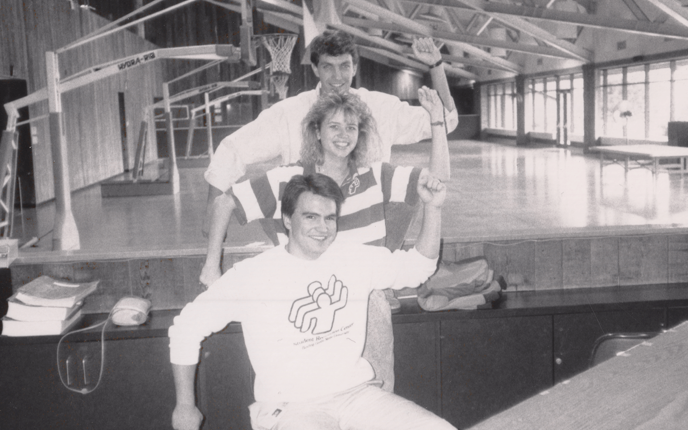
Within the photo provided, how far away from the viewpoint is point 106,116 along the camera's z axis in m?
16.3

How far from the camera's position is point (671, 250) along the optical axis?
3592 millimetres

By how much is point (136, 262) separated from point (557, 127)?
21.2 meters

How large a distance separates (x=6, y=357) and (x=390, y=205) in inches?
70.2

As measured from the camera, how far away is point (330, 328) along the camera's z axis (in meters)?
2.11

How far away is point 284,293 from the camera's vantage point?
84.0 inches

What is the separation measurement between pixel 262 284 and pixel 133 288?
1.49 m

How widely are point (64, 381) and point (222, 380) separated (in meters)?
0.67

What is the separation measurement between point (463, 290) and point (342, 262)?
45.0 inches

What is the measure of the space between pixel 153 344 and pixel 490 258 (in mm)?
1665

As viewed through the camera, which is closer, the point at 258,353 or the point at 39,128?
the point at 258,353

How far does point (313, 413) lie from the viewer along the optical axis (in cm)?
202

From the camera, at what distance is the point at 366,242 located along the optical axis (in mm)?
2479

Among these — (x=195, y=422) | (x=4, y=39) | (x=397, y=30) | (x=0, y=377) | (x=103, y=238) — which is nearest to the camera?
(x=195, y=422)

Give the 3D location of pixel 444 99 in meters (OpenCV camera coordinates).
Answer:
(0.42, -0.48, 2.96)

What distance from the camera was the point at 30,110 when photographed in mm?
11227

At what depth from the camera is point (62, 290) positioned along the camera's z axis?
3239 millimetres

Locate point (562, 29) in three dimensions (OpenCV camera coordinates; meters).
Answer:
(5.88, -4.98, 19.16)

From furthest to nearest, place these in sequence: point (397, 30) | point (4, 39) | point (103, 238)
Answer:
point (397, 30) → point (4, 39) → point (103, 238)

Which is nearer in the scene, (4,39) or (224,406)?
(224,406)

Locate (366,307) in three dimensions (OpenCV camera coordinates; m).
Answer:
(0.07, 0.28, 2.21)

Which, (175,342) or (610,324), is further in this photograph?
(610,324)

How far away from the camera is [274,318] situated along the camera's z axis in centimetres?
210
